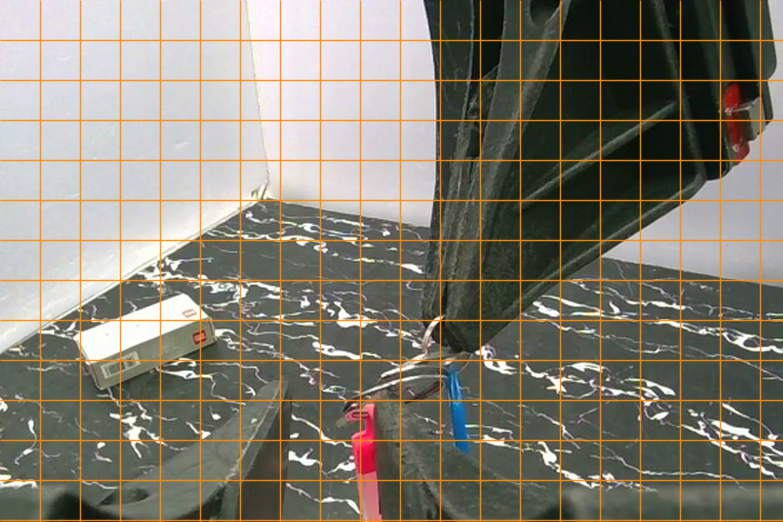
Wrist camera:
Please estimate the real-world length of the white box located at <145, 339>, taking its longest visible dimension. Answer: 0.112 meters
